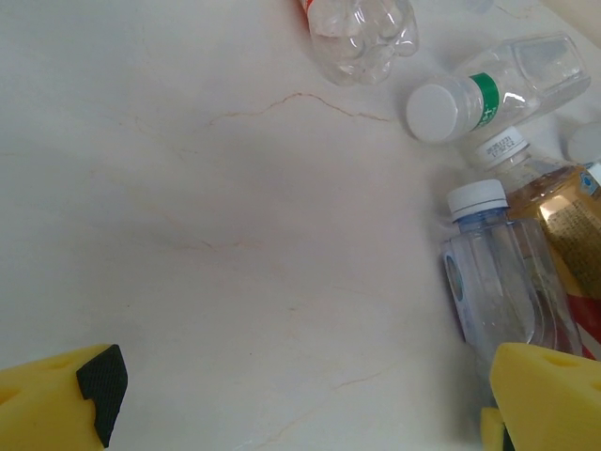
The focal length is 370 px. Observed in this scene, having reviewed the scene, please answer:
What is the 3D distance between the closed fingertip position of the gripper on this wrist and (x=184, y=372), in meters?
0.082

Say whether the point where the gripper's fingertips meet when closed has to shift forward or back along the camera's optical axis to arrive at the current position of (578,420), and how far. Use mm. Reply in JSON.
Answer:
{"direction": "back", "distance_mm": 28}

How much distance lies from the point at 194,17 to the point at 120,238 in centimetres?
13.3

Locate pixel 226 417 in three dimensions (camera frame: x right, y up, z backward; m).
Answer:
(-0.031, -0.082, -0.155)

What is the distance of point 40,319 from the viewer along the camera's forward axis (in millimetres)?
136

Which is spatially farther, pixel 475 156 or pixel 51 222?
pixel 475 156

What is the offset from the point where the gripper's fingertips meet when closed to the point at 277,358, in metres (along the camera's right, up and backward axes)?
(-0.013, -0.027, -0.079)

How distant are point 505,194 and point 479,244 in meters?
0.035

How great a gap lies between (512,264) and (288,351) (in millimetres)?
140

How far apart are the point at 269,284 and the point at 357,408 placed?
3.00 inches

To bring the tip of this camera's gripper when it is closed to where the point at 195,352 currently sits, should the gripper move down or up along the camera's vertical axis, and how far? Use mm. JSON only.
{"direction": "down", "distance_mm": 20}

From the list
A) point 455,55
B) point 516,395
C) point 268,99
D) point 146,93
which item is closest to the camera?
point 516,395

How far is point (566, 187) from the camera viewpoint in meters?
0.222

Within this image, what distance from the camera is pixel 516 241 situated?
0.713ft

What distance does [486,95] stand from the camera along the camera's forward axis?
0.755 feet

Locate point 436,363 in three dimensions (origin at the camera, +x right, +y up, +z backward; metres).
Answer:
(0.078, -0.080, -0.212)

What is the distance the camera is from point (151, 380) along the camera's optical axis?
14.7 cm

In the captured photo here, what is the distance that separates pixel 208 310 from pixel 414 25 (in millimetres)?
193

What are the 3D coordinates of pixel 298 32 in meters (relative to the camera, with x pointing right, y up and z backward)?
(-0.002, 0.125, -0.239)

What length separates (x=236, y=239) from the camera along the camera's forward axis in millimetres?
180

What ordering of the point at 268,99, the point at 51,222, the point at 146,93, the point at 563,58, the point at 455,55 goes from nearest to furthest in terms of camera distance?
1. the point at 51,222
2. the point at 146,93
3. the point at 268,99
4. the point at 563,58
5. the point at 455,55

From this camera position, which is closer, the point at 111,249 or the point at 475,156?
the point at 111,249

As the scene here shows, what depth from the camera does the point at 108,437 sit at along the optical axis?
88mm

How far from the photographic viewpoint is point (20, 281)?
0.449 feet

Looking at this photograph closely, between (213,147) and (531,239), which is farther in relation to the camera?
(531,239)

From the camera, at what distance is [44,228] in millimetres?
145

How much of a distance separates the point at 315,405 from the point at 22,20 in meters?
0.221
